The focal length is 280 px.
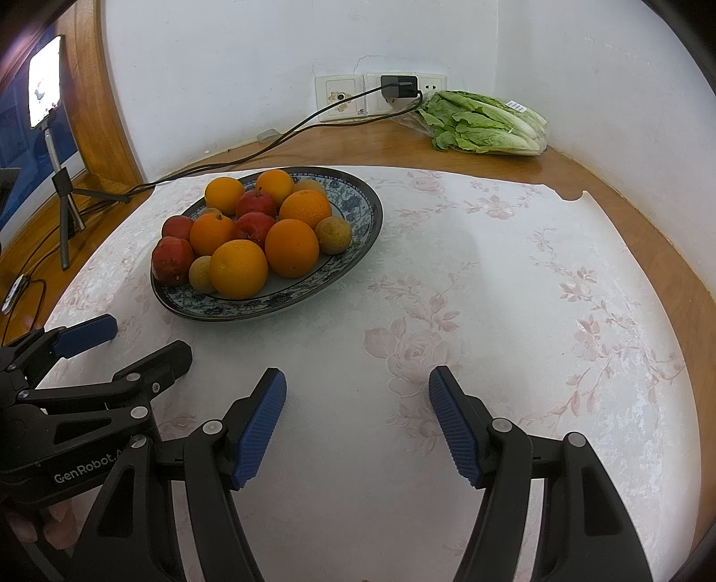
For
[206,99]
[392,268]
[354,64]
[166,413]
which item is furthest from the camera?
[354,64]

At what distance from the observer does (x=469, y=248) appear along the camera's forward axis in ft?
0.592

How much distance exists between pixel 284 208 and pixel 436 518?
0.189 meters

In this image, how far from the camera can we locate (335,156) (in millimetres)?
308

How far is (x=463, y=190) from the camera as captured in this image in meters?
0.233

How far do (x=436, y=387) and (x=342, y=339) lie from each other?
55mm

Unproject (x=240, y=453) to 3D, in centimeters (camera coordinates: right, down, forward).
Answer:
(-3.4, 4.4, 6.4)

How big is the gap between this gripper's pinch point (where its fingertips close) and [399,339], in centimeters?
2.7

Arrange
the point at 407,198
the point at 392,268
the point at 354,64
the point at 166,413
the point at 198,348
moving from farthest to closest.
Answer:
the point at 354,64 → the point at 407,198 → the point at 392,268 → the point at 198,348 → the point at 166,413

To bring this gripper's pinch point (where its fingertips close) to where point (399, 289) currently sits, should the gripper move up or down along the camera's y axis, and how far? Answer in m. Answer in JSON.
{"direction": "up", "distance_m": 0.043}

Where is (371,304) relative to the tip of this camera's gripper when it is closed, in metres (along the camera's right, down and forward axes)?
(0.005, -0.034, 0.024)

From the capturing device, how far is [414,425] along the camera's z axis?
0.110 meters

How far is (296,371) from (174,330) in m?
0.089

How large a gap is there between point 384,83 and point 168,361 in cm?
50.4

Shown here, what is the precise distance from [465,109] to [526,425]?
0.401m

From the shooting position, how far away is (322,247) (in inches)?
6.32

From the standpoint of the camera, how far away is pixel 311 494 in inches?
3.61

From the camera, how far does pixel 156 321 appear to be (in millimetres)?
149

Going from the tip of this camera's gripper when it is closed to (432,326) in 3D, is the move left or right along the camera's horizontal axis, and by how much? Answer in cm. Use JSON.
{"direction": "right", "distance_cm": 3.6}

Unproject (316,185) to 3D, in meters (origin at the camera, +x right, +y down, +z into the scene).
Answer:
(-0.035, -0.088, 0.198)

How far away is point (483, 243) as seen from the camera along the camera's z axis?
0.601 ft

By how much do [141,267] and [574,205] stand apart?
44.0 cm

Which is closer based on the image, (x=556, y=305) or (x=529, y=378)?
(x=529, y=378)

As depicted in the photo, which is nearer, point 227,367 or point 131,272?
point 227,367

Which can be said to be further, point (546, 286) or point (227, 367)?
point (546, 286)

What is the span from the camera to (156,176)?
34.4cm

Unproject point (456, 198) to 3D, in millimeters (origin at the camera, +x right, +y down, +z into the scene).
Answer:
(85, -91, 224)
